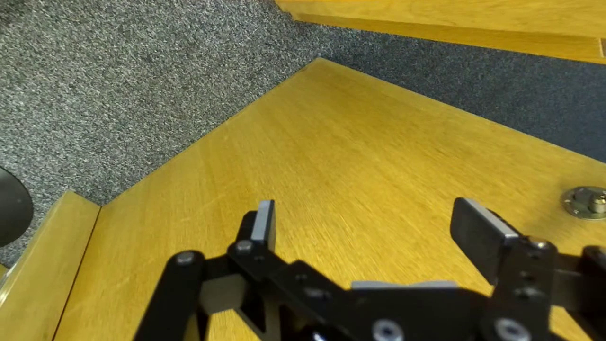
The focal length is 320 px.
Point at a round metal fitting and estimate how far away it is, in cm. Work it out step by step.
Pixel: (586, 203)
Endpoints: (583, 185), (583, 219)
Span in pixels = 219 - 185 = 34 px
Physical span ≈ 3.6 cm
Depth = focal length * physical span / span in pixels = 320 * 3.6 / 34 = 33.9 cm
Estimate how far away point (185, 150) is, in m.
1.11
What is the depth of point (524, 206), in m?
0.39
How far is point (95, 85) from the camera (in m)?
0.96
